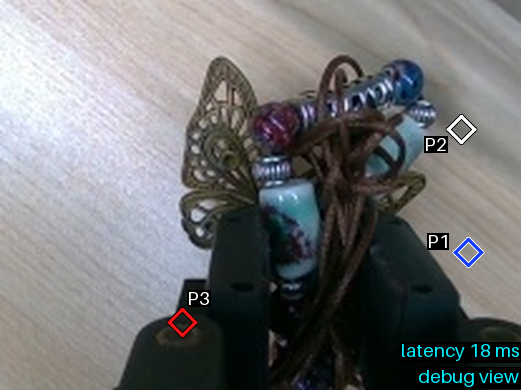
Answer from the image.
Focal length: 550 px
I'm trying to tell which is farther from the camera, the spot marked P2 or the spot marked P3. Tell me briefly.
The spot marked P2 is deeper.
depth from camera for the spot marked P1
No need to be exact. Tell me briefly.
Its depth is about 12 centimetres.
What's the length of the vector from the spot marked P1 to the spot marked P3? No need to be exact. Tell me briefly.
Estimated: 8 centimetres.
